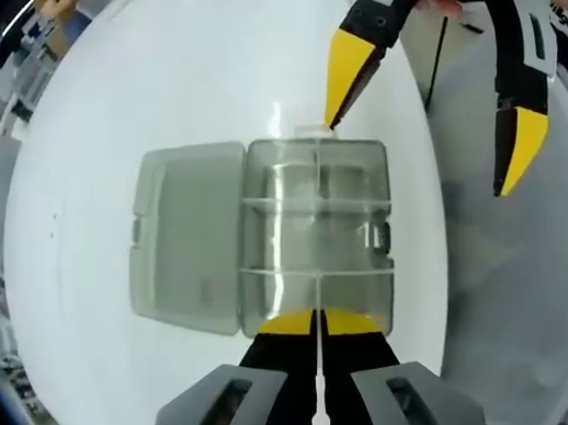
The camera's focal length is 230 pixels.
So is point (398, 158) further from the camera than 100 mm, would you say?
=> Yes.
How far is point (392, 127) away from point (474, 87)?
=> The distance of point (392, 127) from point (474, 87) is about 121 mm.
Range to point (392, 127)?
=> From the lens, point (392, 127) is about 230 mm away.
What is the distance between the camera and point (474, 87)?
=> The depth of point (474, 87) is 170 mm.
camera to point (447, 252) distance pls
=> Point (447, 252) is at a depth of 219 mm.
